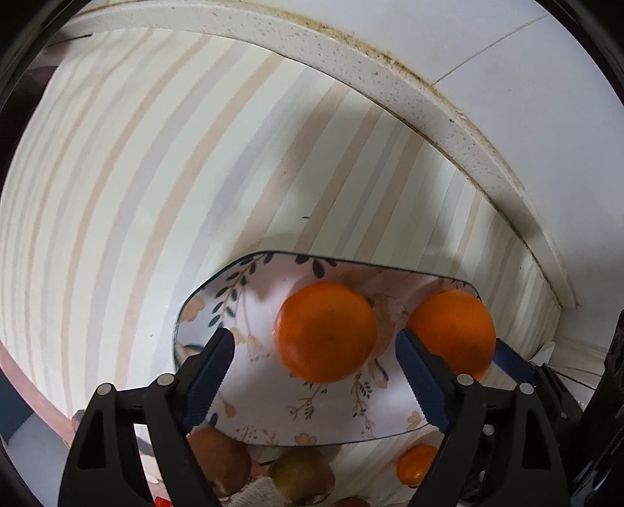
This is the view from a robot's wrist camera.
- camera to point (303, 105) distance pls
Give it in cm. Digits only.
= 16.0
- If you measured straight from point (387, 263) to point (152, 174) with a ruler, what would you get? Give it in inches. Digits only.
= 7.8
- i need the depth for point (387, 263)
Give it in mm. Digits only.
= 188
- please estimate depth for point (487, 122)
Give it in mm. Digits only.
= 134
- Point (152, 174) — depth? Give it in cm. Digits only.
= 14.1
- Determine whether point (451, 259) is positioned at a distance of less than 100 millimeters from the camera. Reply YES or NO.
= NO
